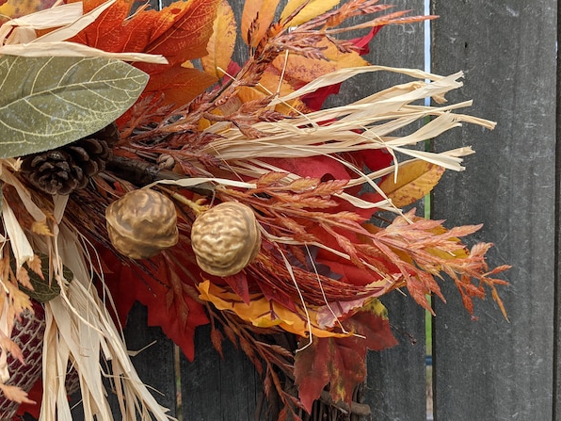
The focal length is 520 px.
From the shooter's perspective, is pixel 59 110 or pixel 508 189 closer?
pixel 59 110

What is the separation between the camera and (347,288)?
510 millimetres

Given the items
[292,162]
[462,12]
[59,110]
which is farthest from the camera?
[462,12]

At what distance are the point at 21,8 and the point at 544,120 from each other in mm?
674

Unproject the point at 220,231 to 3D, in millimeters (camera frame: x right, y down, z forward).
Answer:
(-45, 15, 387)

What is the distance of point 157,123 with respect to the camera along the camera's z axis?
0.52 metres

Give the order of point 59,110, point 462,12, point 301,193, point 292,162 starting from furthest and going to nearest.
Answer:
point 462,12, point 292,162, point 301,193, point 59,110

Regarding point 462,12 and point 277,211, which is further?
point 462,12

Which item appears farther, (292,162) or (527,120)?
(527,120)

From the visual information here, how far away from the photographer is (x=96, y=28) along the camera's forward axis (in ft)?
1.41

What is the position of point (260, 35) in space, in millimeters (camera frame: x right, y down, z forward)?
(-20, -174, 520)

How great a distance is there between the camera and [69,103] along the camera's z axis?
0.38 metres

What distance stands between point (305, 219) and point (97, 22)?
25 cm

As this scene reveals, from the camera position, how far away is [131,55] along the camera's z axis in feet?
1.24

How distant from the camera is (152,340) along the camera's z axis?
2.43ft

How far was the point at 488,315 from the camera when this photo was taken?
779 millimetres

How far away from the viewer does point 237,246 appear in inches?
15.3

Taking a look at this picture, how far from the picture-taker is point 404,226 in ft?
1.51

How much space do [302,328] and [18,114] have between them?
30cm

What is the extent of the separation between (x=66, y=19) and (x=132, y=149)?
0.13 meters

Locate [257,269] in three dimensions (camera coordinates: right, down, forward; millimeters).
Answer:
(-23, 58, 510)

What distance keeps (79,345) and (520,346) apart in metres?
0.63
